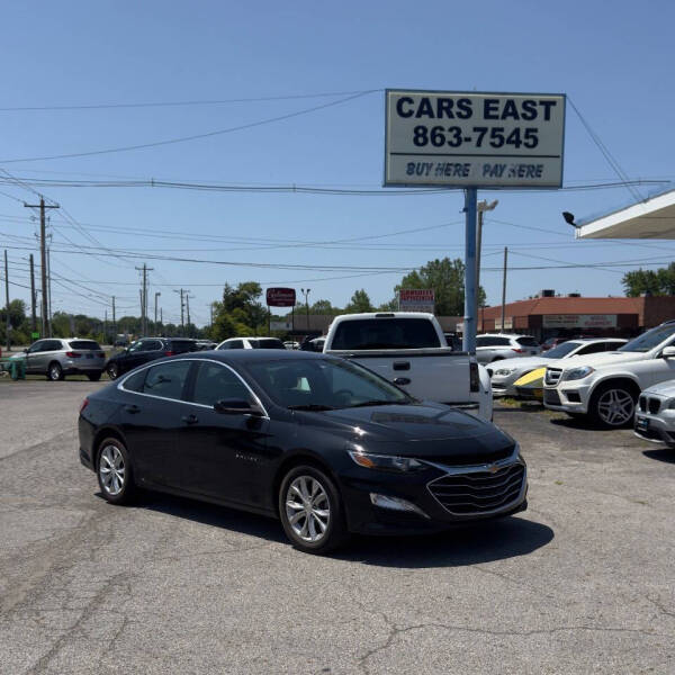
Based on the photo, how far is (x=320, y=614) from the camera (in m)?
4.55

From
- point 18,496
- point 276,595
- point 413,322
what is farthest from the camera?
point 413,322

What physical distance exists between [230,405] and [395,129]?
16401 millimetres

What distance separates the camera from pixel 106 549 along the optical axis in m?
5.99

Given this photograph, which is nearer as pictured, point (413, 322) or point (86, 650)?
point (86, 650)

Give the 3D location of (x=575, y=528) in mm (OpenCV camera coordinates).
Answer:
(2033, 1629, 6520)

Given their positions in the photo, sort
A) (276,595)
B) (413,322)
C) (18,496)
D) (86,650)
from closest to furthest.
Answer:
1. (86,650)
2. (276,595)
3. (18,496)
4. (413,322)

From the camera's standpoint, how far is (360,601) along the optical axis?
4758 millimetres

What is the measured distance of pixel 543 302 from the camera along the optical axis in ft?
201

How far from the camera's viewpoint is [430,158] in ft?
69.4

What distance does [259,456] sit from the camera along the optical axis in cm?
614

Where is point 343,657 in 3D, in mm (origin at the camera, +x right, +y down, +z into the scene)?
(32, 1659, 3955)

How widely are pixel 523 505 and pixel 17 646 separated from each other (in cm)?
378

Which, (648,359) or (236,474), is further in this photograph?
(648,359)

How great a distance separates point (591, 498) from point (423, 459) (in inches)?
120

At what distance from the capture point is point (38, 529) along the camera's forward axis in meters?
6.64

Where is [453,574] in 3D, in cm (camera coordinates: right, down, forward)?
(80, 163, 526)

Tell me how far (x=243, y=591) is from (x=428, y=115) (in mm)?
18196

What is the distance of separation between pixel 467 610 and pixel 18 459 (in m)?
7.63

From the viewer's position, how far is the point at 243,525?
22.0 feet

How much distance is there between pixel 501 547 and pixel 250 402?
2.33 meters

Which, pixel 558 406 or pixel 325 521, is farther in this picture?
pixel 558 406

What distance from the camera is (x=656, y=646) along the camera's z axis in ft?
13.3
